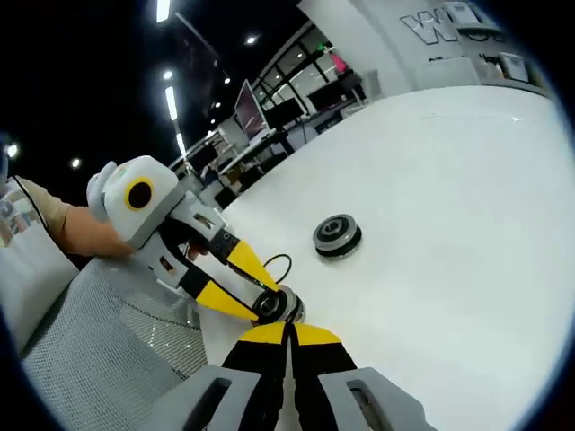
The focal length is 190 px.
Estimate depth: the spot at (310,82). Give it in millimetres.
Roughly 2593 mm.
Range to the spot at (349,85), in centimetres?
Approximately 159.1 cm.
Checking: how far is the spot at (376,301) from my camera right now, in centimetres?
That's 11.0 cm.
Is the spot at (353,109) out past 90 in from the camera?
no
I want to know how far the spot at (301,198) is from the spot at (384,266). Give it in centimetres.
About 19.9 cm apart.
